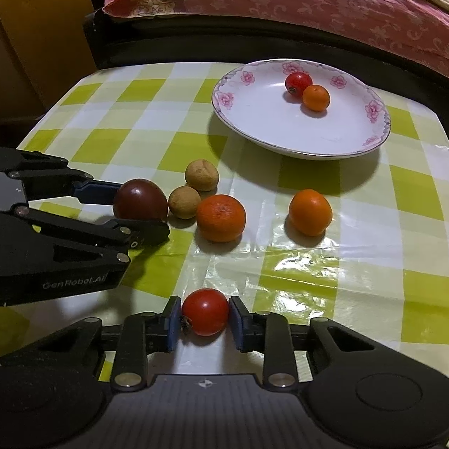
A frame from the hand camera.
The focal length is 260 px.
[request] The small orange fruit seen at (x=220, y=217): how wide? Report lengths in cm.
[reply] 3.4
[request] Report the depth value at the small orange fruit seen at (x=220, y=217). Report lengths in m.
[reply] 0.175
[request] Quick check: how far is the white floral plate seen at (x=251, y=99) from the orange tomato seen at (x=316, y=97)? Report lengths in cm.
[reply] 7.3
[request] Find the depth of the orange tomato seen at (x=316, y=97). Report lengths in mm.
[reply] 227
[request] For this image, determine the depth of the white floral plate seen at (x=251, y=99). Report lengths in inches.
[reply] 10.3
